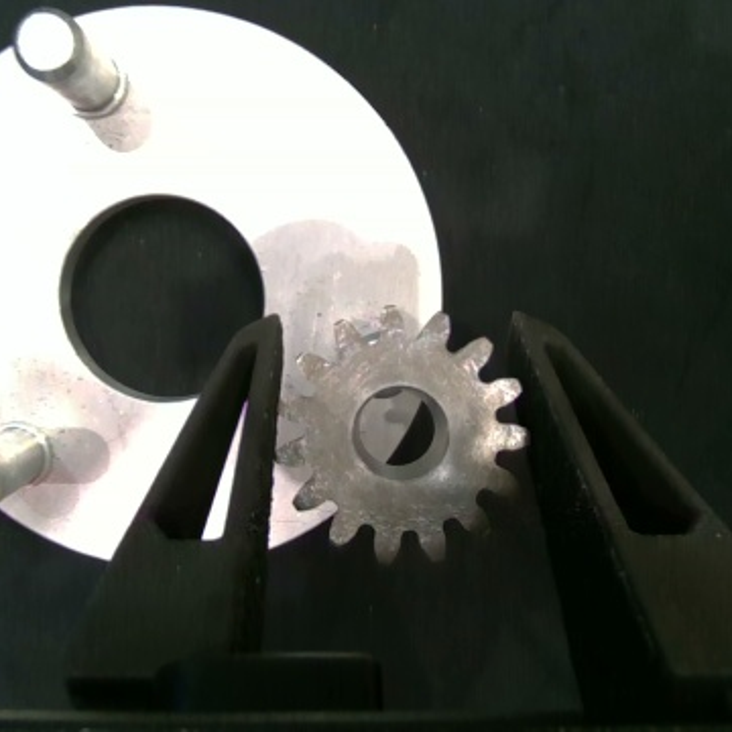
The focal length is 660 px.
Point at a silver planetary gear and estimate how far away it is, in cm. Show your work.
Pixel: (397, 499)
Edge pixels: (389, 560), (415, 338)
Span in pixels = sqrt((415 - 389)^2 + (560 - 338)^2) = 224 px
Real span: about 3.6 cm
Distance from the camera = focal length * real span / span in pixels = 660 * 3.6 / 224 = 10.6 cm
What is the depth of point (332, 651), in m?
0.178
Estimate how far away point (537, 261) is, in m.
0.164
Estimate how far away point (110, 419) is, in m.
0.165
